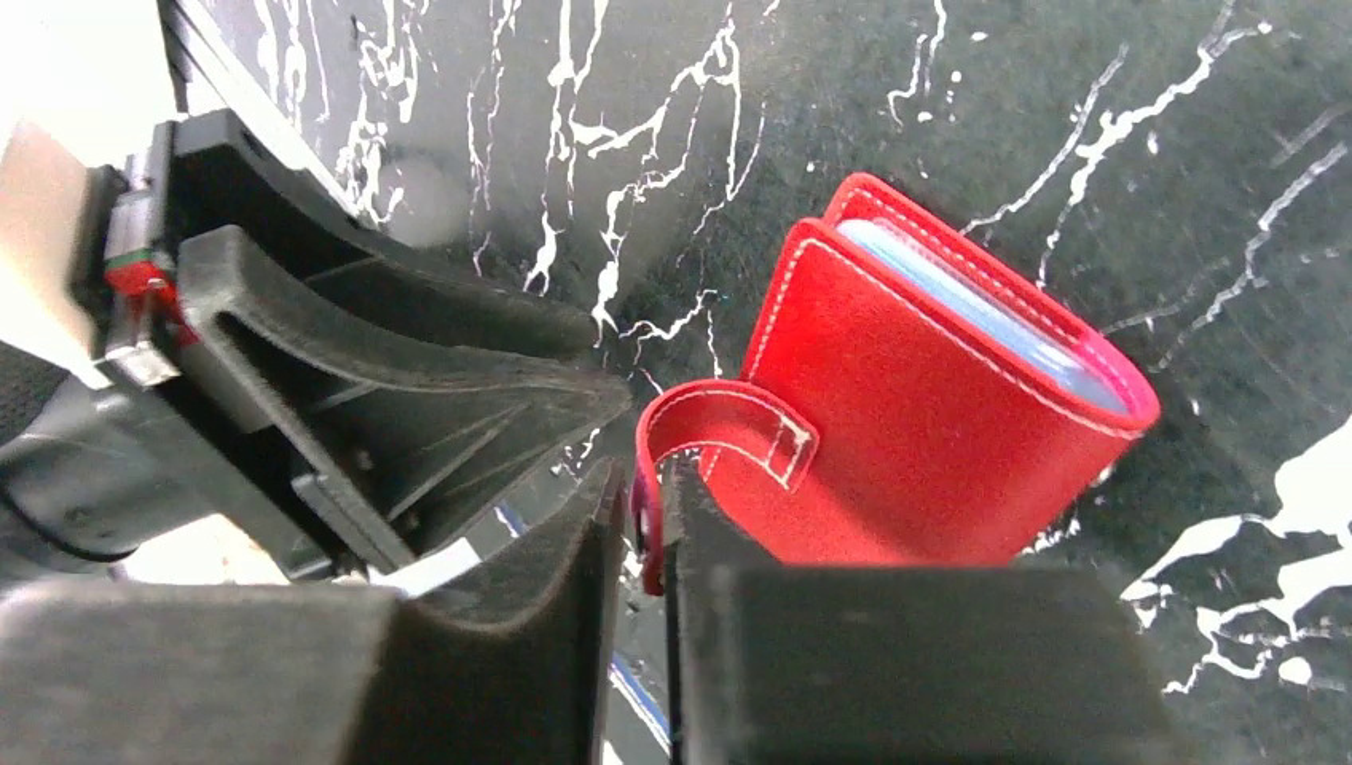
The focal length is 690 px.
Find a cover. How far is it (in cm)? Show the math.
Position in the image: (925, 415)
Opposite edges: (760, 318), (1034, 539)
Apparent span = √((1034 - 760)² + (539 - 318)²) = 352 px
Physical span ≈ 7.1 cm
Depth = focal length × physical span / apparent span = 690 × 7.1 / 352 = 13.9 cm
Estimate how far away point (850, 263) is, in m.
0.132
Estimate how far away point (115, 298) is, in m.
0.128
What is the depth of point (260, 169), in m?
0.161
